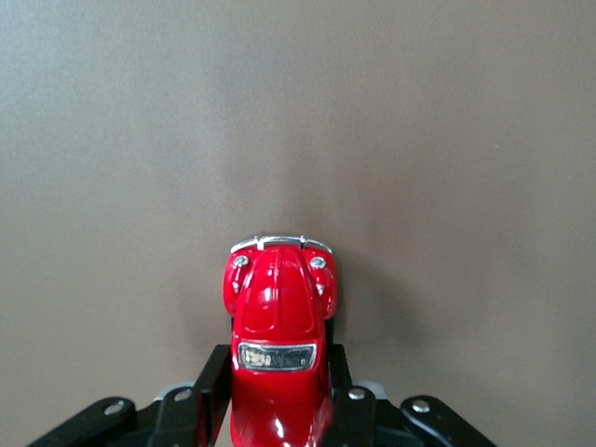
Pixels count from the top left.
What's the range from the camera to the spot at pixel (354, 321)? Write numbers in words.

one hundred sixty-six millimetres

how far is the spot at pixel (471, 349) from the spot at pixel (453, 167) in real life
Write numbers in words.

eighty-seven millimetres

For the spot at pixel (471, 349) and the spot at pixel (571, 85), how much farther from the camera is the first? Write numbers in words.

twenty-seven millimetres

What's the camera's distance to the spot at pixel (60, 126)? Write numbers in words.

one hundred fifty-one millimetres

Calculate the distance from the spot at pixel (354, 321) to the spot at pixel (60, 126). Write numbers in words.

one hundred fifty-four millimetres

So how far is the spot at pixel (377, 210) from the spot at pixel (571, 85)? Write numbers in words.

ninety-one millimetres

